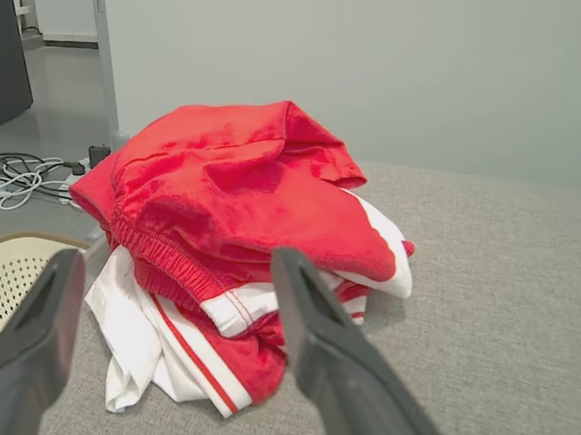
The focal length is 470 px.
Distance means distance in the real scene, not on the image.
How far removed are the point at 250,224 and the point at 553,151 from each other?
25.63 inches

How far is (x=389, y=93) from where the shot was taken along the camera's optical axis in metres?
0.780

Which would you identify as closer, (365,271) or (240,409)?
(240,409)

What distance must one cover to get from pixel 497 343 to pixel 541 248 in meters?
0.119

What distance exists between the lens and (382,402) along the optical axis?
0.069 m

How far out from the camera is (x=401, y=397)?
0.071 metres

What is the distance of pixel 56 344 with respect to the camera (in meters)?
0.073

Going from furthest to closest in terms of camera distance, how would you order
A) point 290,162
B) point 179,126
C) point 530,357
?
point 290,162, point 179,126, point 530,357

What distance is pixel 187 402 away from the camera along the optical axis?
240 millimetres

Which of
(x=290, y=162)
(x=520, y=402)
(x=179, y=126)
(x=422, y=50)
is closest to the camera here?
(x=520, y=402)

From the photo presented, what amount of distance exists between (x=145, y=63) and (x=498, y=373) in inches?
31.35

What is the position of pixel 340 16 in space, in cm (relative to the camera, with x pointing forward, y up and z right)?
(74.6, 30.2, 7.2)

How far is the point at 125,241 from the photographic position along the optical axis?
0.253 meters

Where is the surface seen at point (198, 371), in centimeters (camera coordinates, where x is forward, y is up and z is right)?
(23.3, -7.8, -4.6)

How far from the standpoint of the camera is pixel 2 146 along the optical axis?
144.1 centimetres

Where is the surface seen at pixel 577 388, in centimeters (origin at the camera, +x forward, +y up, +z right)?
(26.1, -8.5, 14.1)

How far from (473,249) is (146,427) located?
258 mm

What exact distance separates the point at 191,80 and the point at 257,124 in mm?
568

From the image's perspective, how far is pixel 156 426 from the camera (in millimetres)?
227

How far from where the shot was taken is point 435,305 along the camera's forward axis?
310 millimetres

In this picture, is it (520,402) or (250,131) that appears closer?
(520,402)

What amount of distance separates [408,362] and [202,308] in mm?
114

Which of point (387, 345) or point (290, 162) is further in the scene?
point (290, 162)
